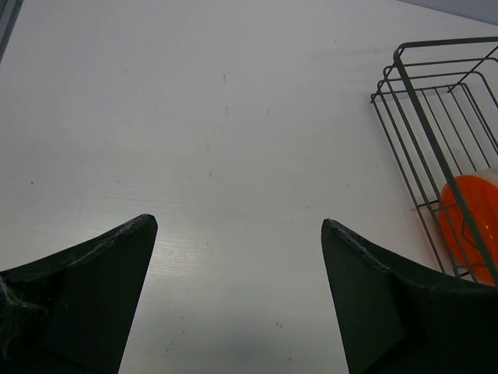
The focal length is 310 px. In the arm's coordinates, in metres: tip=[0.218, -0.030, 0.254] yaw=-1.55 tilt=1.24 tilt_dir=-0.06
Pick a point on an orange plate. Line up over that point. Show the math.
Orange plate: at (485, 204)
Spot straight below the gripper: (199, 269)
Error right in the picture: about 0.326 m
Error up in the picture: about 0.072 m
Picture right, in the arm's axes = (cos(yaw), sin(yaw)) = (cos(-1.55), sin(-1.55)) = (0.021, -1.000)
Picture up, in the arm's axes = (-sin(yaw), cos(yaw)) = (1.000, 0.021)
Move = error right * picture right + error up * picture up = 0.326 * (0.021, -1.000) + 0.072 * (1.000, 0.021) = (0.079, -0.324) m
New position = tip + move = (0.218, -0.030) + (0.079, -0.324) = (0.297, -0.354) m
Length of the move = sqrt(0.079^2 + (-0.324)^2) = 0.333 m
Already lined up (within 0.02 m)? 0.333 >= 0.02, so no
